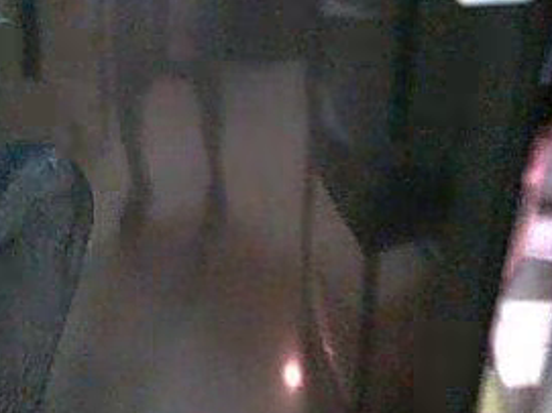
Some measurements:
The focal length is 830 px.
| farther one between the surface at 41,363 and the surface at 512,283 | The surface at 512,283. |
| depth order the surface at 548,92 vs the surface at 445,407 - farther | The surface at 445,407. |
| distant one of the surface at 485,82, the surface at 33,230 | The surface at 485,82. |
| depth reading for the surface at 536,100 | 64 cm. |
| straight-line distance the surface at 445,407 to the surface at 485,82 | 37 cm. |
